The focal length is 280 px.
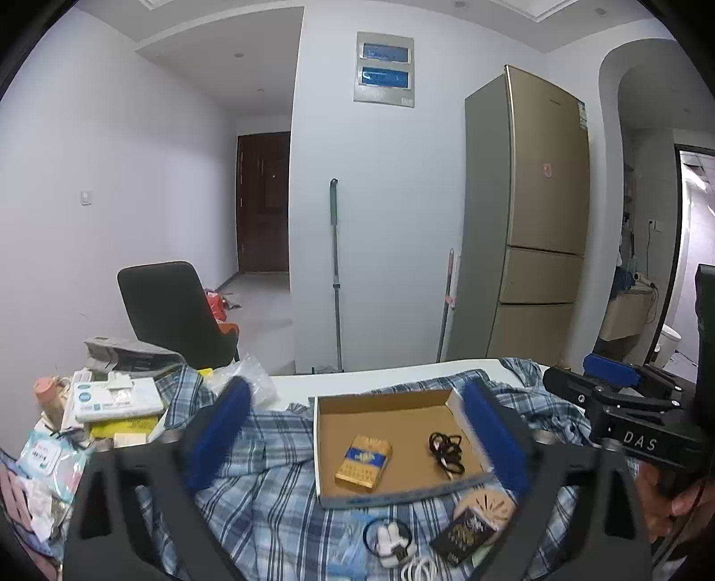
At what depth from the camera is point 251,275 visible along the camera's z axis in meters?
4.016

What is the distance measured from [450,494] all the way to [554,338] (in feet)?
4.110

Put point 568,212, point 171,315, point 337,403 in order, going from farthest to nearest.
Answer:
point 568,212, point 171,315, point 337,403

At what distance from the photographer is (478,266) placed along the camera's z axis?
4.148 feet

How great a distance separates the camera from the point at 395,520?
0.758 ft

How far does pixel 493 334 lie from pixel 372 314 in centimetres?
68.6

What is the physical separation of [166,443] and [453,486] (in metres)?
0.336

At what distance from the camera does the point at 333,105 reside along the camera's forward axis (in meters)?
1.155

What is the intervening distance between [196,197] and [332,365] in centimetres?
235.2

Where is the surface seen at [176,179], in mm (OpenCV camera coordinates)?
(-1714, -1153, 1996)

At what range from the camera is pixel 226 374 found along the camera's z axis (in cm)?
44.9

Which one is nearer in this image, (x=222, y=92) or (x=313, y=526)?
(x=313, y=526)

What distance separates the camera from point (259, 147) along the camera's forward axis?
3414 millimetres

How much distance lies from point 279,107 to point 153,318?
3.476m

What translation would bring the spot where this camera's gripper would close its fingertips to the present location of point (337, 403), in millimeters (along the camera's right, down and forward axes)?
(-32, 130, 291)

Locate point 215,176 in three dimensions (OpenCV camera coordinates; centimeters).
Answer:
(-179.1, -157.9, 286.4)

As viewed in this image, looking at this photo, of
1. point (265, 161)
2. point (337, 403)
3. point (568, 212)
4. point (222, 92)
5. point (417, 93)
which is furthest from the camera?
point (265, 161)

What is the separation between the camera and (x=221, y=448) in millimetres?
83

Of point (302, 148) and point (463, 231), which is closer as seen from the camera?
point (302, 148)

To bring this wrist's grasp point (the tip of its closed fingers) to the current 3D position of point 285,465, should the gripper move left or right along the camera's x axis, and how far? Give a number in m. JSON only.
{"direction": "left", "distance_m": 0.097}

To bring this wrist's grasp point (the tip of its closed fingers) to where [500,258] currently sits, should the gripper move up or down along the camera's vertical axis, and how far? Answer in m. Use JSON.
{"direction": "up", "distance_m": 0.222}

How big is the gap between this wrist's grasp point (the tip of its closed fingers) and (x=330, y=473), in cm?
27.1

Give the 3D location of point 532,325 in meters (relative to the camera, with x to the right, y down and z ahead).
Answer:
(0.822, 0.112, 1.103)

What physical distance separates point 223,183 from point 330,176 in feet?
8.739

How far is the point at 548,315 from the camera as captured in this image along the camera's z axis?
3.595 feet

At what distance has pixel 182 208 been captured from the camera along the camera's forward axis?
2205 mm
